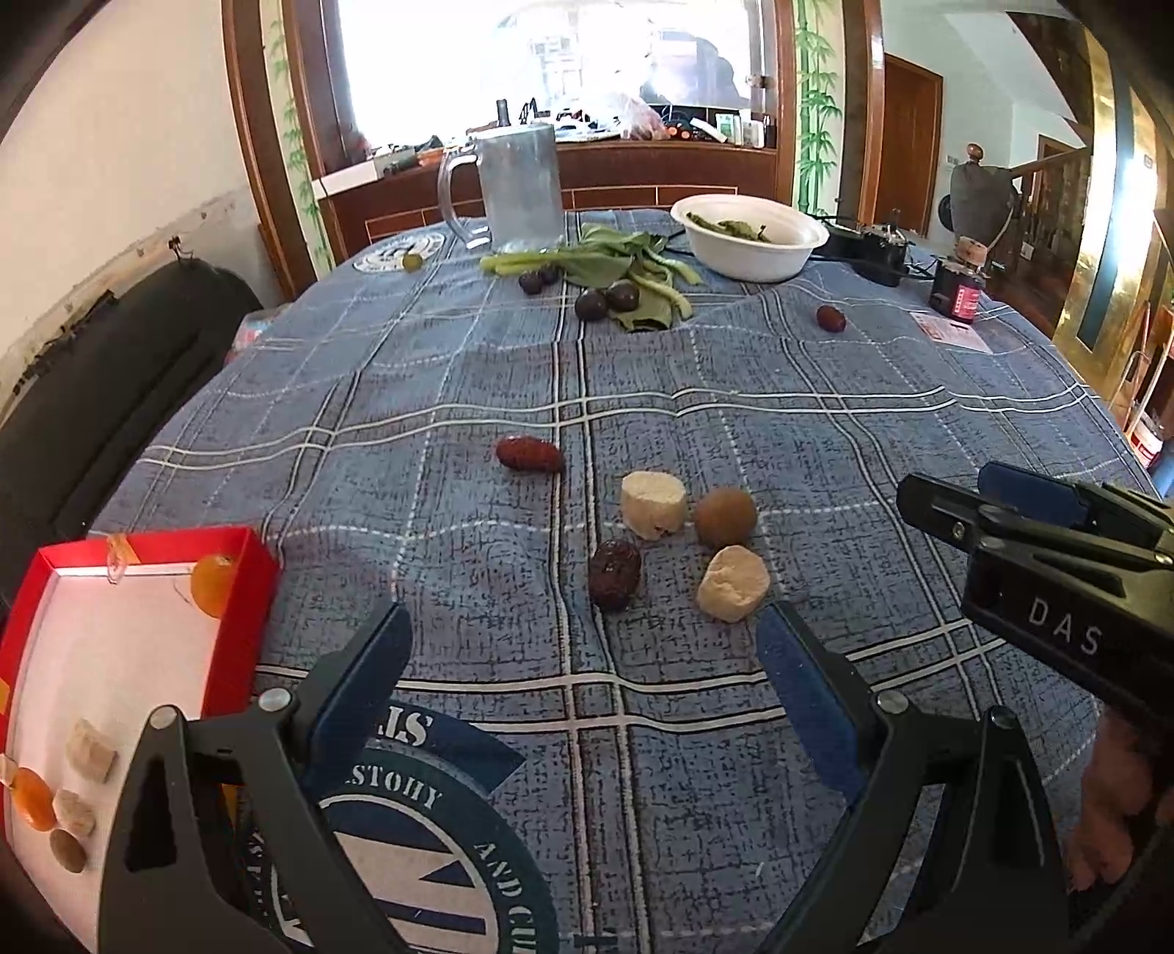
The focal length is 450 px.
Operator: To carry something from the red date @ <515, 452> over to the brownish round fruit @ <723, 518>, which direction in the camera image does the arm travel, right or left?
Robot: Right.
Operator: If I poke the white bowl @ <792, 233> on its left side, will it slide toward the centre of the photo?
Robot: No.
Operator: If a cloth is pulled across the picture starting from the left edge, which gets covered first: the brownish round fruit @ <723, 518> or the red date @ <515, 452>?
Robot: The red date.
